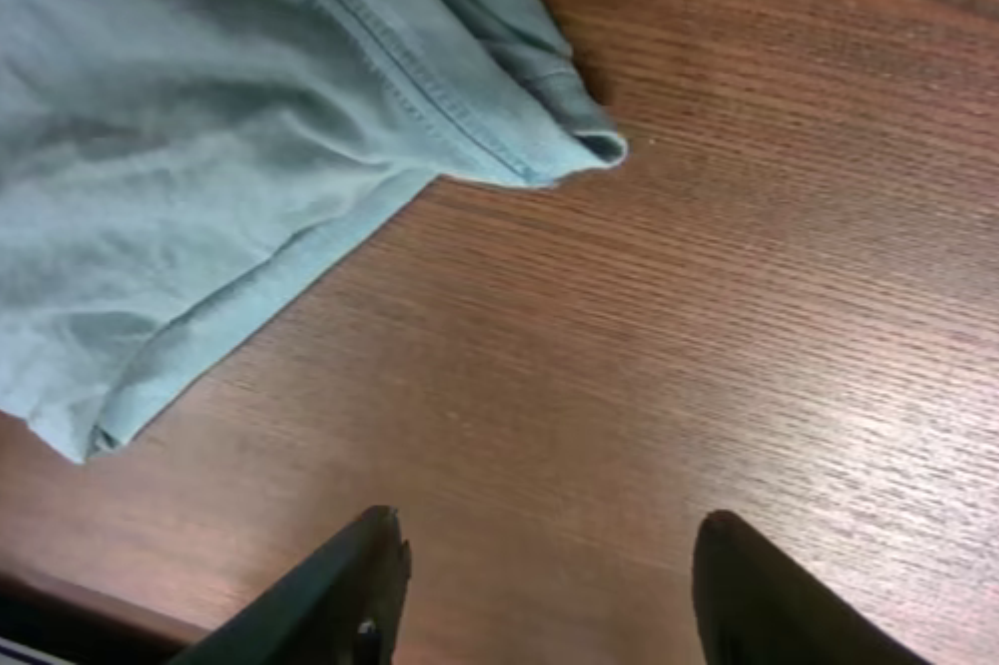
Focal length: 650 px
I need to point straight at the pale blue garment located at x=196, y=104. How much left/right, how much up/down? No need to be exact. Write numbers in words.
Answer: Left ten centimetres, up five centimetres.
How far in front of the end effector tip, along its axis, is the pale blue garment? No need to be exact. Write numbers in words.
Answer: Twelve centimetres.
